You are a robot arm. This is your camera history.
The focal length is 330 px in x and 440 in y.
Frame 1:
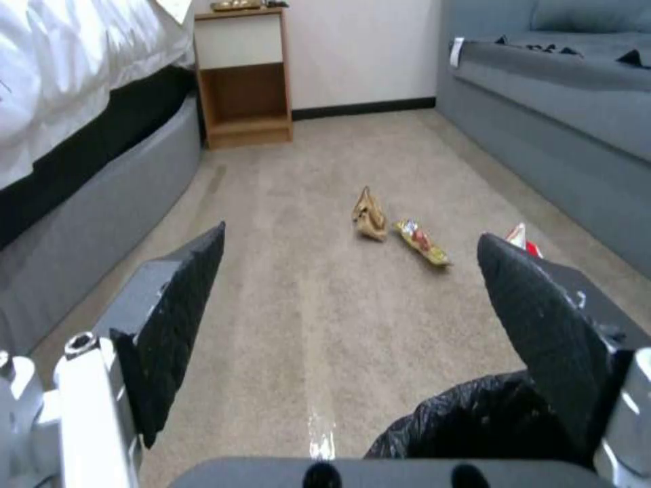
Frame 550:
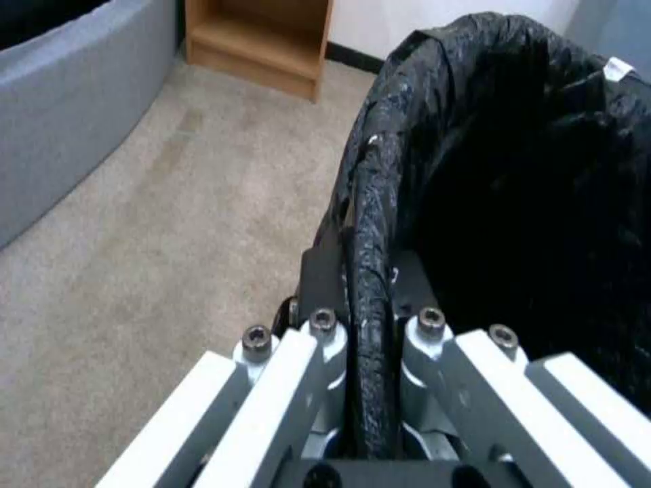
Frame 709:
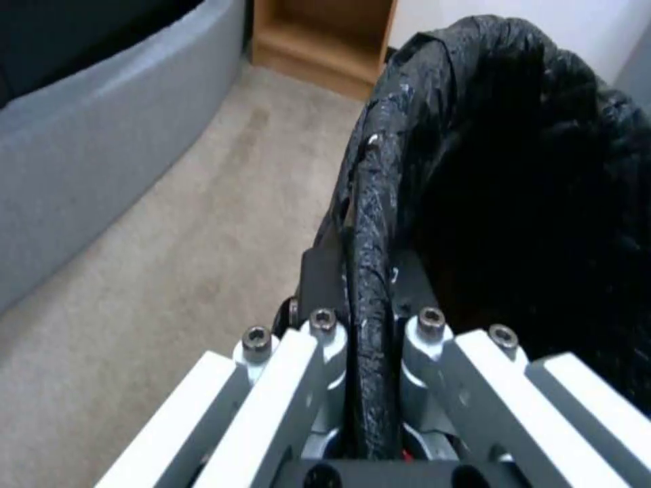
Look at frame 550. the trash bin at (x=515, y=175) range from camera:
19.4 centimetres
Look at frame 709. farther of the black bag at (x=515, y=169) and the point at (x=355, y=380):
The black bag at (x=515, y=169)
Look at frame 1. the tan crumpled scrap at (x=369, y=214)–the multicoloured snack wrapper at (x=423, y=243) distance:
16.1 centimetres
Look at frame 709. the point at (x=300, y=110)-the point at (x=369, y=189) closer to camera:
The point at (x=369, y=189)
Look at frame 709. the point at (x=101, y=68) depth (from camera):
50.4 centimetres
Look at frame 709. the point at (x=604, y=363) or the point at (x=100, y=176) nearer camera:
The point at (x=604, y=363)
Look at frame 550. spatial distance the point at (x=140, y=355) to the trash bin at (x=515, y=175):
48.0 centimetres
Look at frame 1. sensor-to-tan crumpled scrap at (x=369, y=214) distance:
93.7 centimetres
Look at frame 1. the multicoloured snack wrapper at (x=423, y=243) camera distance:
86.2 centimetres
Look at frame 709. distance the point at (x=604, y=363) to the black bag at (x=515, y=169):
10.8 centimetres
